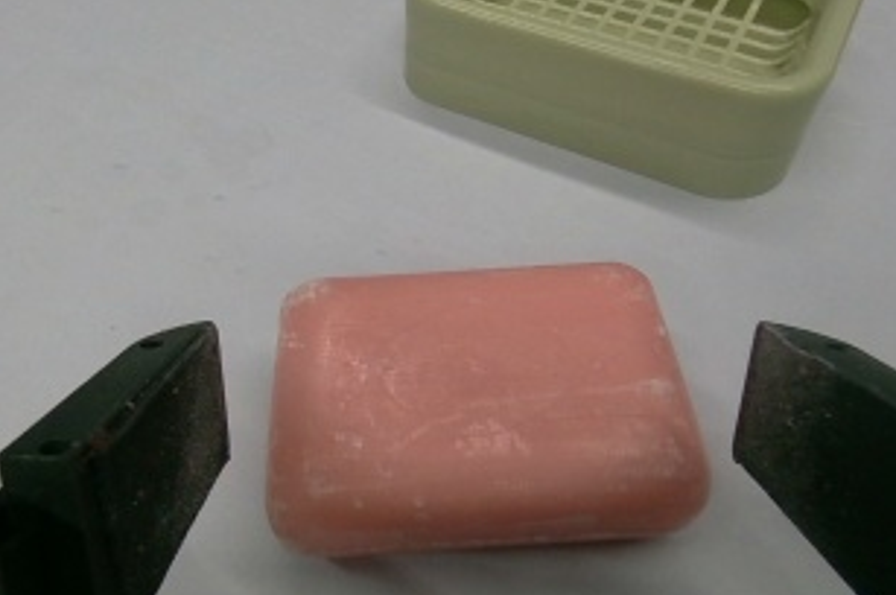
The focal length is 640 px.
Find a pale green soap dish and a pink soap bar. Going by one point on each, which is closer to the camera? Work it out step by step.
Pale green soap dish: pixel (626, 94), depth ≈ 16.8 cm
Pink soap bar: pixel (480, 406), depth ≈ 11.1 cm
Comparison: 11.1 < 16.8
Answer: pink soap bar
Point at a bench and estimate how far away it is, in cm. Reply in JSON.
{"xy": [30, 170], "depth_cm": 19.4}
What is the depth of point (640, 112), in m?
0.169
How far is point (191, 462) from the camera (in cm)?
8.6
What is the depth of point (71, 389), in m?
0.150
